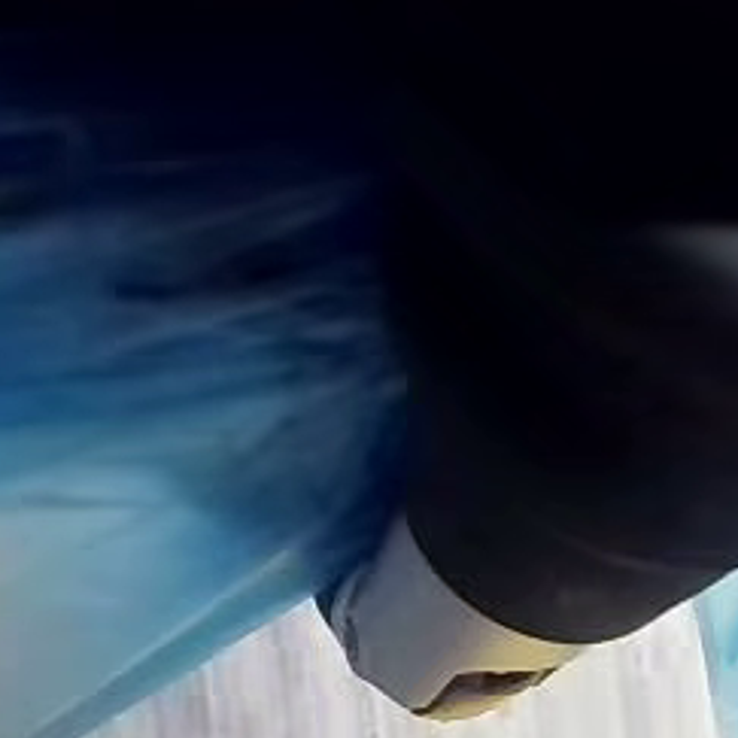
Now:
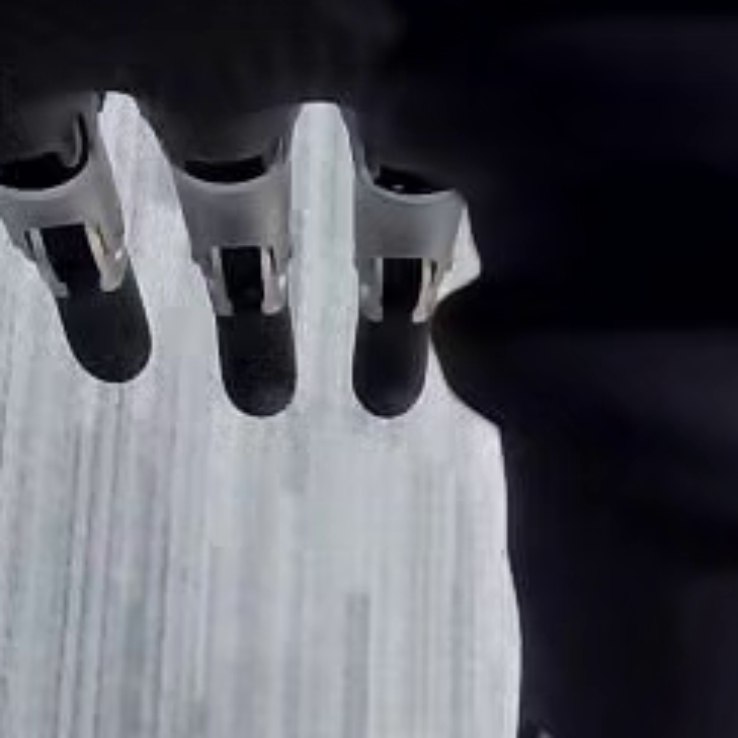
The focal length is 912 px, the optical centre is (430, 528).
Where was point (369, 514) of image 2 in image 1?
hidden
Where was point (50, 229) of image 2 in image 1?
on the gripper
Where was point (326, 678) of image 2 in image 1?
hidden
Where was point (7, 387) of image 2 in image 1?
out of view
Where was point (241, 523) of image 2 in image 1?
hidden
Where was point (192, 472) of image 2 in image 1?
out of view
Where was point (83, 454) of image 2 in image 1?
out of view
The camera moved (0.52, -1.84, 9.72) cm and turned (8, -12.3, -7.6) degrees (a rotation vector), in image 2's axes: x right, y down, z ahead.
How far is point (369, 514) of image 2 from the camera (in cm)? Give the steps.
Match in image 1: hidden, so can't triangulate
Depth: about 72.3 cm
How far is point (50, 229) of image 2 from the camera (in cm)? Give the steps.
Match in image 1: it moves with the camera, so can't triangulate
Depth: about 13.1 cm
